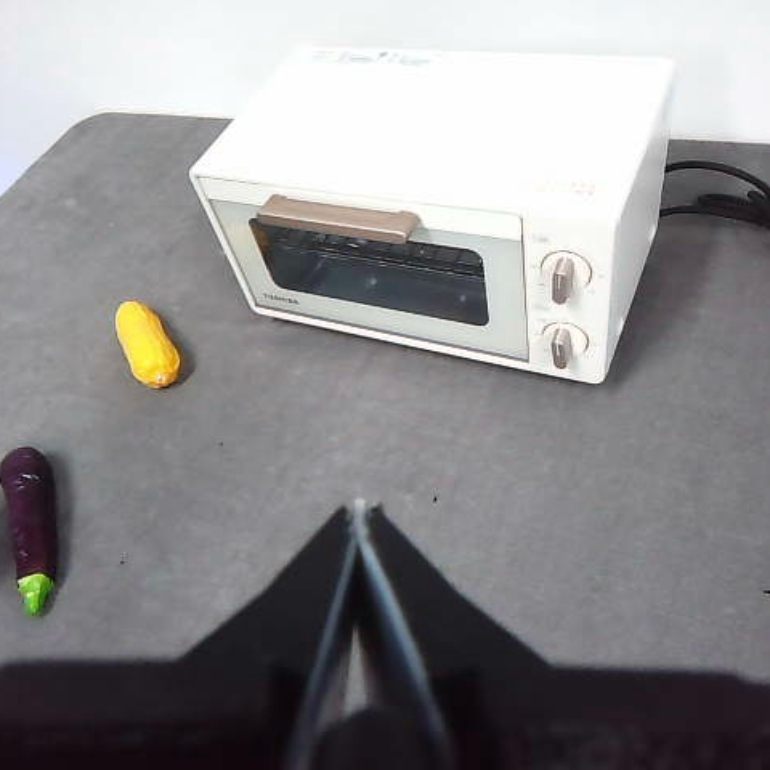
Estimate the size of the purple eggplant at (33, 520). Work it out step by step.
True span ≈ 14.8 cm
Edges: (21, 448), (47, 602)
Span in pixels = √((47 − 21)² + (602 − 448)²) = 156 px
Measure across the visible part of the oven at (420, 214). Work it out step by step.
True span ≈ 26.5 cm
Edges: (395, 341), (452, 52)
Span in pixels = √((452 − 395)² + (341 − 52)²) = 295 px
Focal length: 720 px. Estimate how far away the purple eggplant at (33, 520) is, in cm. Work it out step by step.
Distance = focal length × true span ÷ span in pixels = 720 × 14.8 ÷ 156 = 68.3 cm
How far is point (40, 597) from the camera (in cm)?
60.3
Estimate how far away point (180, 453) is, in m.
0.691
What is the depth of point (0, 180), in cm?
140.8
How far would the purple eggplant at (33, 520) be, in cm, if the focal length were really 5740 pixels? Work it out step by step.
Distance = focal length × true span ÷ span in pixels = 5740 × 14.8 ÷ 156 = 544.6 cm
